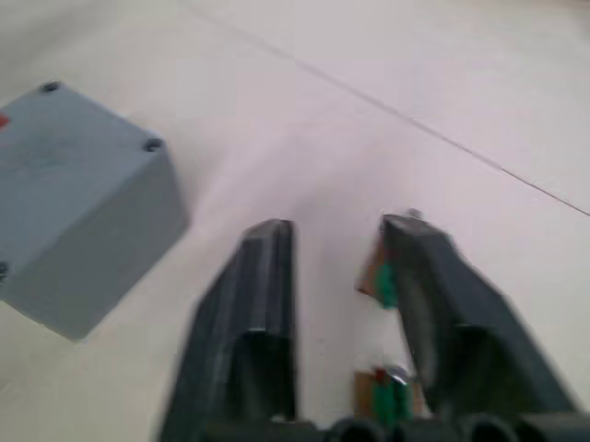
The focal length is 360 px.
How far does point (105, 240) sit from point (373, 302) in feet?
0.38

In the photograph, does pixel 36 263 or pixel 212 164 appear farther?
pixel 212 164

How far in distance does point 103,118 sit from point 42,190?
0.135 feet

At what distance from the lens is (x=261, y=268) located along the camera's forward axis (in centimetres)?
7.1

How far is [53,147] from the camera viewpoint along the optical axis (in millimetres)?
139

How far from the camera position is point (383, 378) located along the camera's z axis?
0.14 m

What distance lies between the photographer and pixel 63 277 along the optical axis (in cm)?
12.5

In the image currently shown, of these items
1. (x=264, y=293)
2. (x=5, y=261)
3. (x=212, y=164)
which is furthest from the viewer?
(x=212, y=164)

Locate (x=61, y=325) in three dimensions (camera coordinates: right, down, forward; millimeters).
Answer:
(-90, 41, 136)

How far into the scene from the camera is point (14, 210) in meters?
0.12

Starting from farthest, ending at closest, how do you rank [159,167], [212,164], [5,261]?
[212,164] > [159,167] > [5,261]

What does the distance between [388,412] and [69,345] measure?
0.13 metres

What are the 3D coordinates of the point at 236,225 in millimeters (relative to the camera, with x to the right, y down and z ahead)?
(-31, 3, 189)

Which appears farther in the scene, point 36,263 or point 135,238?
point 135,238

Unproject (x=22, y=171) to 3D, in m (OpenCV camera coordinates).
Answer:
(-0.101, -0.018, 0.131)

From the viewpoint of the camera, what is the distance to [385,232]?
0.10m

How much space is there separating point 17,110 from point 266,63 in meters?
0.18

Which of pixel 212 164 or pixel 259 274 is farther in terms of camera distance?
pixel 212 164

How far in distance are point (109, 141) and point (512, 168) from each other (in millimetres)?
232

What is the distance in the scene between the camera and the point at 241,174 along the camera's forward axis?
209 mm

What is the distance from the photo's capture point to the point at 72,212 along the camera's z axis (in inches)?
4.79

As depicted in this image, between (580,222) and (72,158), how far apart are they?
0.27m

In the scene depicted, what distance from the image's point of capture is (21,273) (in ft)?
0.36
